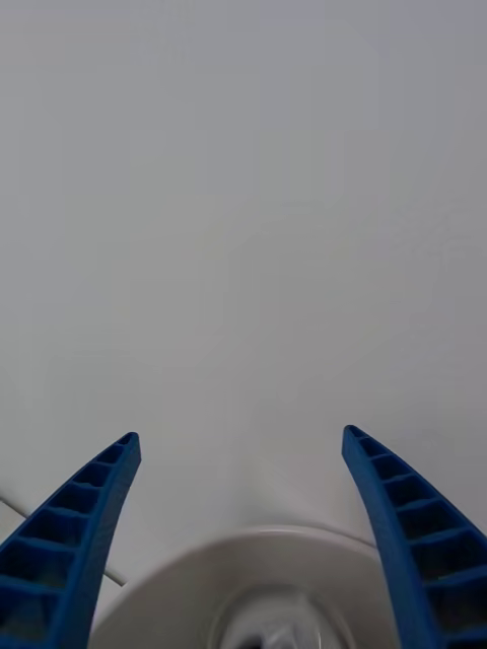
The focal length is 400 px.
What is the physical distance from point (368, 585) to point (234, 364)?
13.3 cm

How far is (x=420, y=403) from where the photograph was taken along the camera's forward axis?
16.4 centimetres

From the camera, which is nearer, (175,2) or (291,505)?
(175,2)

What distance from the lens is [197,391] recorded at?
0.24m

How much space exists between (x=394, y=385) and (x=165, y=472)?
7.57 inches

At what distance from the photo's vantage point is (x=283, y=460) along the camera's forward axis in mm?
221

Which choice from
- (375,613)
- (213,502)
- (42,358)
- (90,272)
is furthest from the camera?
(42,358)

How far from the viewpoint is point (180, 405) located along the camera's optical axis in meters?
0.25

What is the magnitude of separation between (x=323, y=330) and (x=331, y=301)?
0.55 inches

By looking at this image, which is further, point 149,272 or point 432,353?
point 149,272

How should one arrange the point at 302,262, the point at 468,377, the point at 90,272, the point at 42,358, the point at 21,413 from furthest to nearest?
the point at 21,413 → the point at 42,358 → the point at 90,272 → the point at 302,262 → the point at 468,377

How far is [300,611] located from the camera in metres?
0.23

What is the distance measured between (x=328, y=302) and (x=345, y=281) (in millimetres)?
12

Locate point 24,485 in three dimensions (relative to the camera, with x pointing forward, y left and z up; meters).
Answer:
(0.493, 0.268, -0.197)

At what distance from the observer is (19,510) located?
543 millimetres

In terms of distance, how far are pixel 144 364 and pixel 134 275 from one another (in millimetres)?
60

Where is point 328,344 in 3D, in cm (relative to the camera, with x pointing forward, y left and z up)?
(17.7, -3.9, -0.7)

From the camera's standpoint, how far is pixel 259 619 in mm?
233

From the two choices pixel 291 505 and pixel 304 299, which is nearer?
pixel 304 299

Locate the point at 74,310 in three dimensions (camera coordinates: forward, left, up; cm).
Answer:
(27.5, 11.4, 1.2)

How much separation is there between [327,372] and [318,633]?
0.16 metres

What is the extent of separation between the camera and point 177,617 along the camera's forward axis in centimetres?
21.9

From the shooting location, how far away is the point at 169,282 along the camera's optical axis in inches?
8.46
